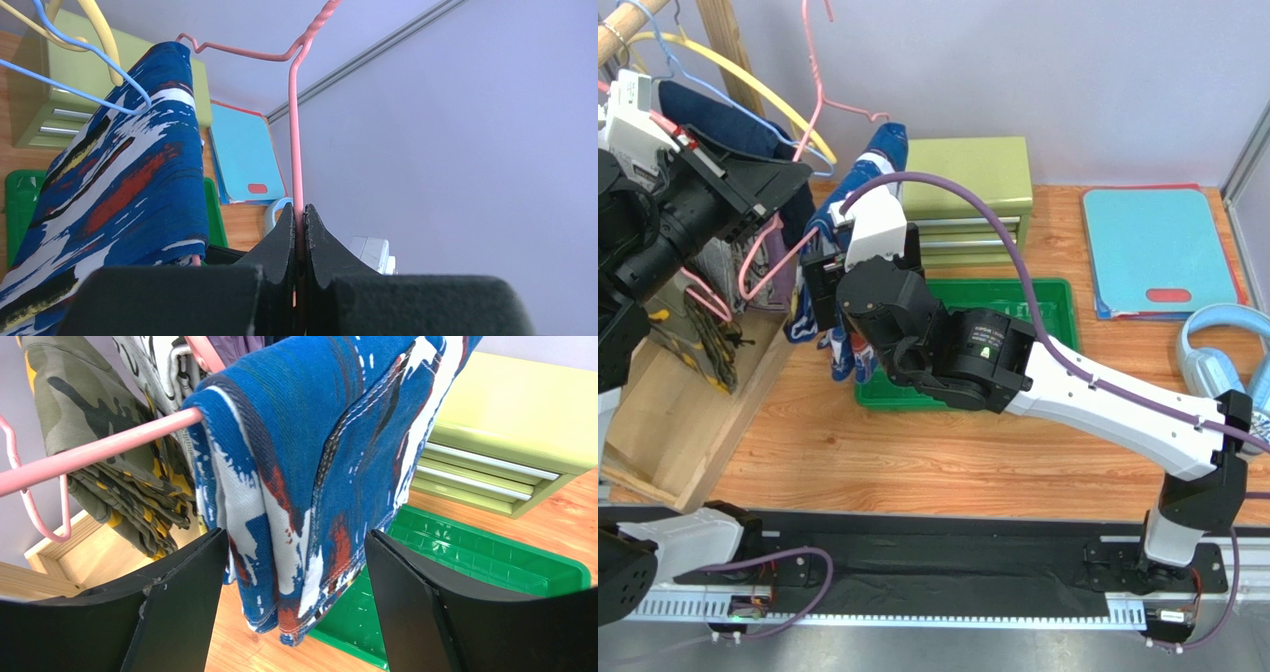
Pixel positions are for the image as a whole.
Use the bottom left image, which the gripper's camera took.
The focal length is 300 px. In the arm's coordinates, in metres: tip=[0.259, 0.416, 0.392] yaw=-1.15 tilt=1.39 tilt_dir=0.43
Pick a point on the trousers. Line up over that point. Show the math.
Trousers: at (309, 456)
Where the gripper would land: (293, 537)
Error right in the picture ≈ 0.011 m
Error up in the picture ≈ 0.014 m
Picture right, in the arm's axes = (cos(yaw), sin(yaw)) = (cos(-1.15), sin(-1.15)) = (0.408, -0.913)
Picture up, in the arm's axes = (-sin(yaw), cos(yaw)) = (0.913, 0.408)
Move = error right · picture right + error up · picture up = 0.011 · (0.408, -0.913) + 0.014 · (0.913, 0.408) = (0.017, -0.004) m
New position = tip + move = (0.259, 0.416) + (0.017, -0.004) = (0.276, 0.412) m
Distance to move = √(0.017² + (-0.004)²) = 0.017 m
Lined up already (within 0.02 m)? 0.017 < 0.02, so yes
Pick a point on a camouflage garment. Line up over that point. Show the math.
Camouflage garment: at (91, 414)
Where the gripper would land: (293, 537)
Error right in the picture ≈ -0.197 m
Error up in the picture ≈ 0.154 m
Picture right, in the arm's axes = (cos(yaw), sin(yaw)) = (cos(-1.15), sin(-1.15)) = (0.408, -0.913)
Picture up, in the arm's axes = (-sin(yaw), cos(yaw)) = (0.913, 0.408)
Move = error right · picture right + error up · picture up = -0.197 · (0.408, -0.913) + 0.154 · (0.913, 0.408) = (0.060, 0.243) m
New position = tip + move = (0.259, 0.416) + (0.060, 0.243) = (0.319, 0.659) m
Distance to move = √(0.060² + 0.243²) = 0.250 m
Lined up already (within 0.02 m)? 0.250 ≥ 0.02, so no
